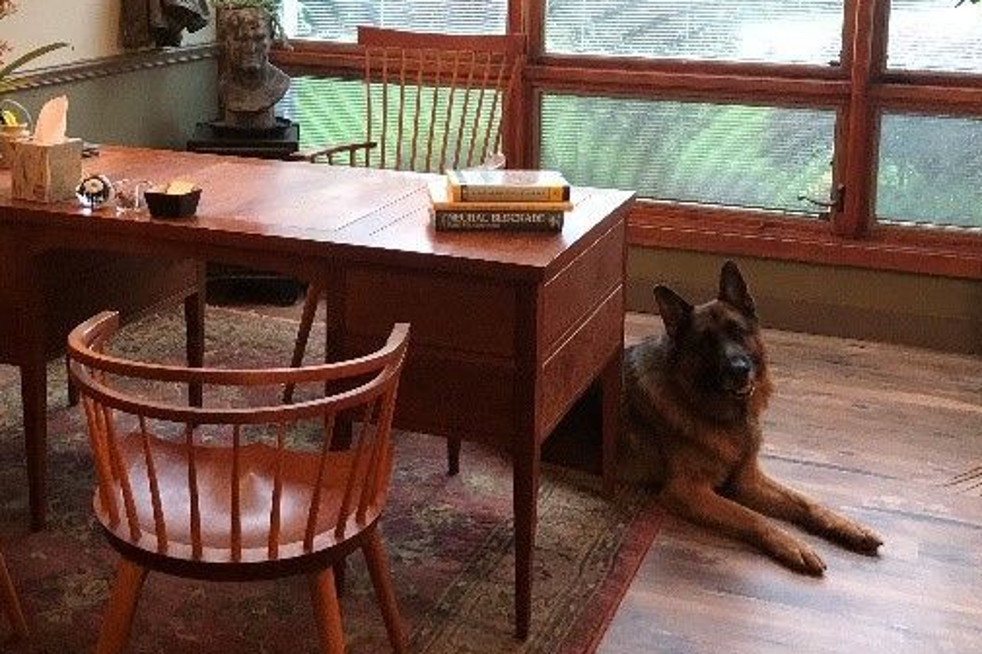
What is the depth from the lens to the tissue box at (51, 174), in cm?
283.8
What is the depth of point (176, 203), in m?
2.678
